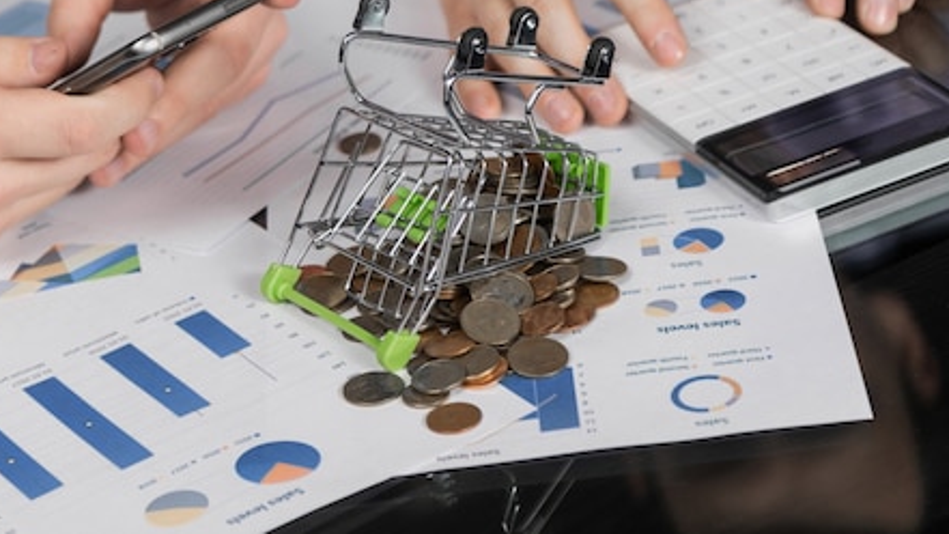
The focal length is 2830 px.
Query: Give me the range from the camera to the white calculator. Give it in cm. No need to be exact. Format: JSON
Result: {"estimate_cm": 125}
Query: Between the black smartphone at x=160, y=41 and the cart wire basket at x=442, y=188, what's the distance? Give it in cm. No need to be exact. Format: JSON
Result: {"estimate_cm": 14}
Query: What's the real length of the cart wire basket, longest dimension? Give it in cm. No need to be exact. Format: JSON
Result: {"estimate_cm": 17}
